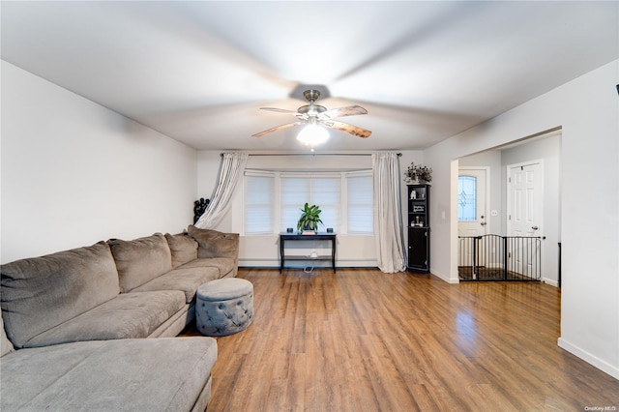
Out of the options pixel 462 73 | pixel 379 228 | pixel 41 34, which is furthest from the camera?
pixel 379 228

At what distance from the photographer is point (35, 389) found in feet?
4.18

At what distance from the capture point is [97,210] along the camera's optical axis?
2898 mm

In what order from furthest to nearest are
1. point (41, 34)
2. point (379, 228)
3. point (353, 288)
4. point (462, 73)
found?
point (379, 228), point (353, 288), point (462, 73), point (41, 34)

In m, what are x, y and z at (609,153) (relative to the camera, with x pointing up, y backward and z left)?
(0.42, -2.09, -2.41)

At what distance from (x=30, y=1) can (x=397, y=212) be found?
17.2 feet

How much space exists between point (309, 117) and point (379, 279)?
3307 millimetres

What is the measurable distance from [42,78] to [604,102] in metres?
4.77

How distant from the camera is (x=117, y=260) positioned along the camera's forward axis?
2.72 meters

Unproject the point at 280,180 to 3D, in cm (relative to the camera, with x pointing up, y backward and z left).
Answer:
(57, -577, 65)

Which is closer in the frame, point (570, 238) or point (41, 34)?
point (41, 34)

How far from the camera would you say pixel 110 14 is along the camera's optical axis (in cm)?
152

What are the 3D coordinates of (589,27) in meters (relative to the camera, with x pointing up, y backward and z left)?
(1.13, -1.64, -1.77)

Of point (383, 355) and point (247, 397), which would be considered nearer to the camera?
point (247, 397)

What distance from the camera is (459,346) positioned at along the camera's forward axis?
2492mm

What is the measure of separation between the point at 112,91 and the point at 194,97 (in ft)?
2.53

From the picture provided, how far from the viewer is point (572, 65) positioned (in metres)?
2.10

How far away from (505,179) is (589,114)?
3631 millimetres

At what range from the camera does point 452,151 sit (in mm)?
4395

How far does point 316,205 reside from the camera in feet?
18.9

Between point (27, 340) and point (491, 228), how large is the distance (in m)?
6.93

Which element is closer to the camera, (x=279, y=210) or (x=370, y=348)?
(x=370, y=348)

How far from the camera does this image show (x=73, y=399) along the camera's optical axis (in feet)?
3.92
